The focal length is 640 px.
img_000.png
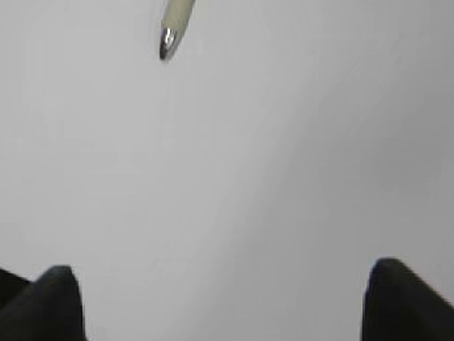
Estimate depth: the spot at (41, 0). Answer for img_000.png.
32.4 cm.
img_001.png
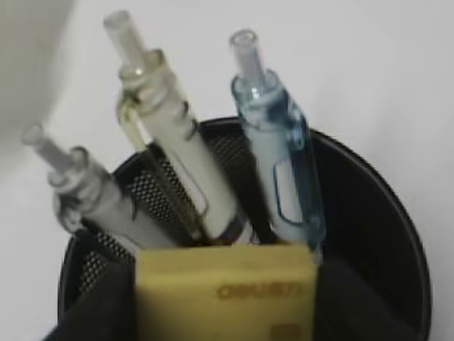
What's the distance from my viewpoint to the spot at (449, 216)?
22.7 cm.
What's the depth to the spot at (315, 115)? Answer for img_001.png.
24.4 cm.
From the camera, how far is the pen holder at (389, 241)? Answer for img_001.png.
15.5 cm.
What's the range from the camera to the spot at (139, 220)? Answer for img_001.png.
12.6 cm.
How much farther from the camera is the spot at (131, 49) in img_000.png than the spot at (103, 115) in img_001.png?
7.0 cm.
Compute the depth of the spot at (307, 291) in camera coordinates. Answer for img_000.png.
35.3 cm.
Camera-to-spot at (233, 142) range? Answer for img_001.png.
16.0 cm.
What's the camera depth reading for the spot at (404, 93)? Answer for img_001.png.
24.0 cm.
